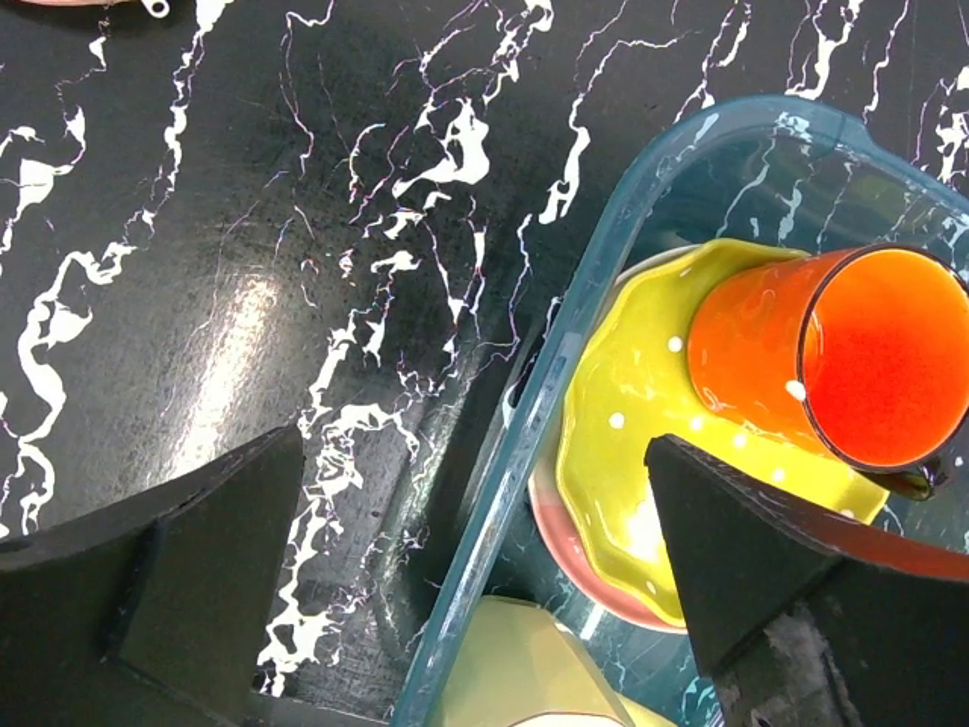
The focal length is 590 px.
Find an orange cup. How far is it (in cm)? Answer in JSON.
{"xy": [833, 352], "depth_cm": 29.5}
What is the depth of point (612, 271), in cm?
22.2
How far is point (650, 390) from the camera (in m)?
0.296
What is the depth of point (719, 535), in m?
0.109
